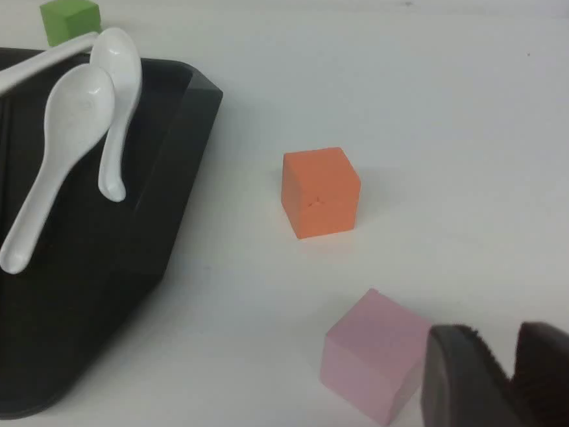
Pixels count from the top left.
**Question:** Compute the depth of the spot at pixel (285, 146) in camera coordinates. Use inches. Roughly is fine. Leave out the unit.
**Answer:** 16

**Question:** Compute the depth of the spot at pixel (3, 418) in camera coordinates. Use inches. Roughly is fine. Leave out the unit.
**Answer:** 10

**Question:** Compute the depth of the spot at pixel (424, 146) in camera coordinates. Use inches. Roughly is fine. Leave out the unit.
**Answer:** 16

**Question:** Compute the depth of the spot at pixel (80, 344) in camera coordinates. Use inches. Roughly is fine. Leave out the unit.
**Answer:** 10

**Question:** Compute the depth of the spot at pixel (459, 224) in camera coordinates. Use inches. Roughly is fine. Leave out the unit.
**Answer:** 14

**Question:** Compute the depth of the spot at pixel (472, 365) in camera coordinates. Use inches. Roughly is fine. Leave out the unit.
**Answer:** 4

